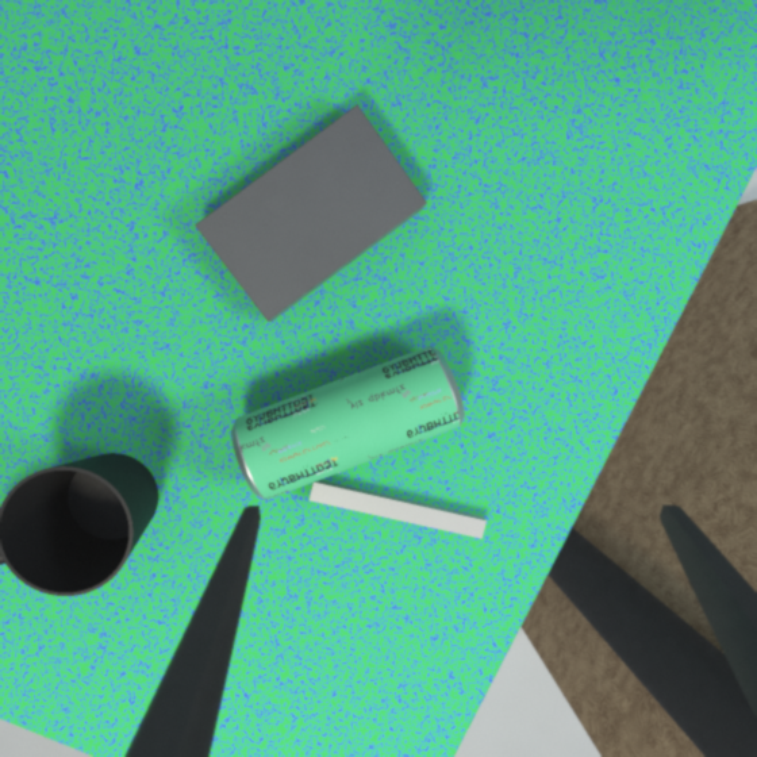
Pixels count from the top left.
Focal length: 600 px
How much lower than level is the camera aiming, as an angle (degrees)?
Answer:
84°
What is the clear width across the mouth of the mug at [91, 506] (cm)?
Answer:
6.7 centimetres
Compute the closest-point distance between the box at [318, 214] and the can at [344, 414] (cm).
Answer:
4.9 centimetres
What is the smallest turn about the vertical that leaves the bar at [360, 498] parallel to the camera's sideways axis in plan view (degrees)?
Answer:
14°
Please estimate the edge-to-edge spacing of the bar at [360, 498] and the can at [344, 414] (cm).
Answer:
0.9 centimetres
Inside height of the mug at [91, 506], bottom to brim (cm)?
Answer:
6.6 centimetres
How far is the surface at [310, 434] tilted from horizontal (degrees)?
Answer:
11°
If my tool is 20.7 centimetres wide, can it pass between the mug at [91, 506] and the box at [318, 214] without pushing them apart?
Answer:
no
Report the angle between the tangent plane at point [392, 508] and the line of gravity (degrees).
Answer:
89°
